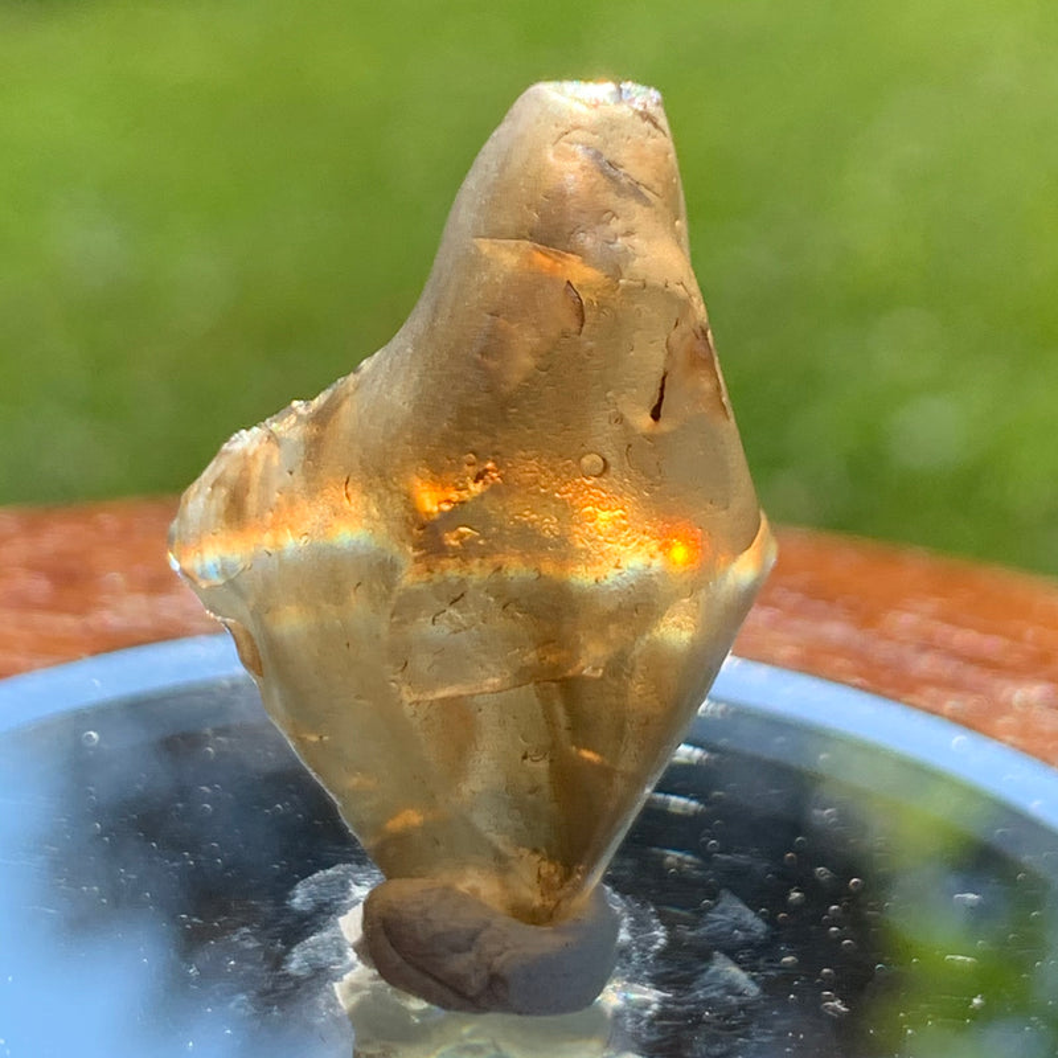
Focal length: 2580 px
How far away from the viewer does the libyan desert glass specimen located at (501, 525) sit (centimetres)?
about 9 centimetres
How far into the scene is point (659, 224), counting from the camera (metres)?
about 0.09 metres
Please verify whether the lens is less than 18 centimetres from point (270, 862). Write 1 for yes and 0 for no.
1
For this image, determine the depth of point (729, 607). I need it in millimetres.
about 98 millimetres
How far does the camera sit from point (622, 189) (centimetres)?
about 9 centimetres
